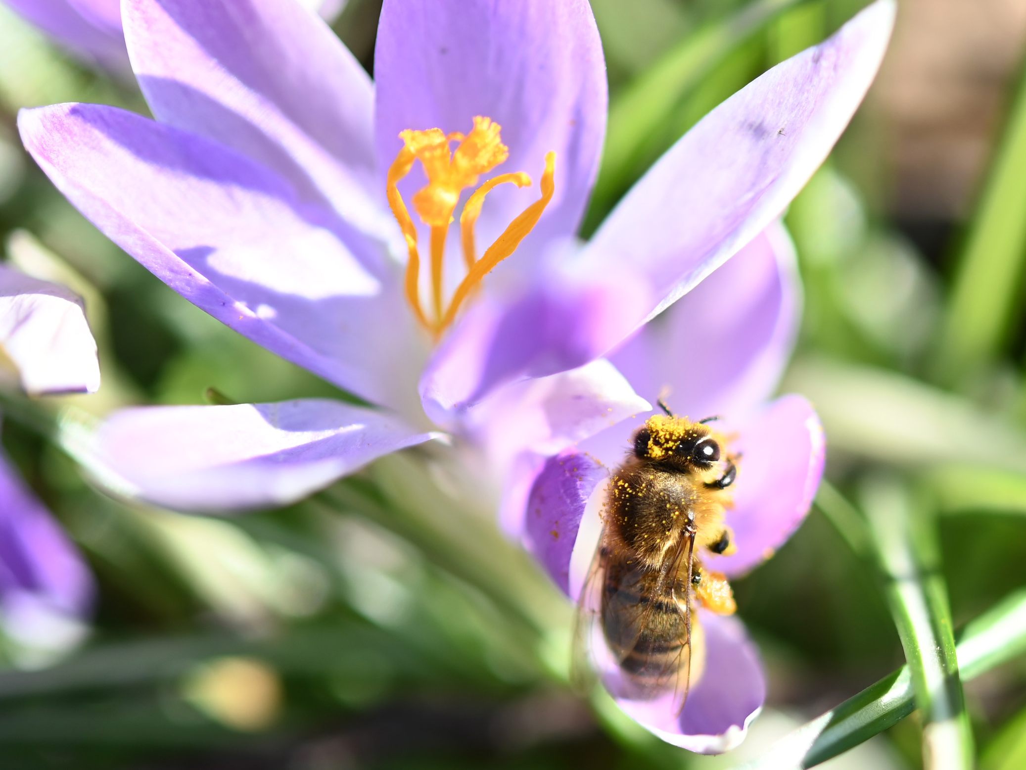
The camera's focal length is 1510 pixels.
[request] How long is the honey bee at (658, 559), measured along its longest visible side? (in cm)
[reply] Around 1.4 centimeters, longest side.
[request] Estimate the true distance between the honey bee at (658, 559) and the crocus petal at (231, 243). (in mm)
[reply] About 26 millimeters.
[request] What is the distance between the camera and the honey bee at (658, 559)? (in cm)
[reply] 7.2 centimeters, roughly.
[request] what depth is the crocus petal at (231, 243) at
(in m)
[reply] Its depth is about 0.076 meters.
